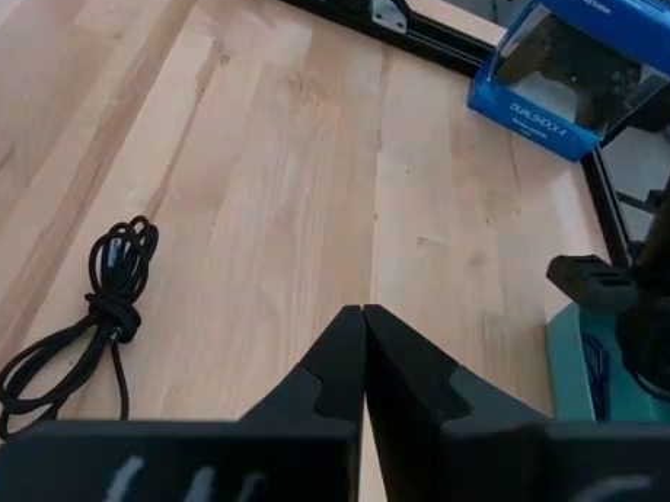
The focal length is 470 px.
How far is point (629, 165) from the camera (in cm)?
224.0
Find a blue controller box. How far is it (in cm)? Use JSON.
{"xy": [597, 44], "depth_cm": 50.7}
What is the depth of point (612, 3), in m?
0.468
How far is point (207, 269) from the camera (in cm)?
36.0
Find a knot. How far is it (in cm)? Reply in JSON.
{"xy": [115, 312], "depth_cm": 29.0}
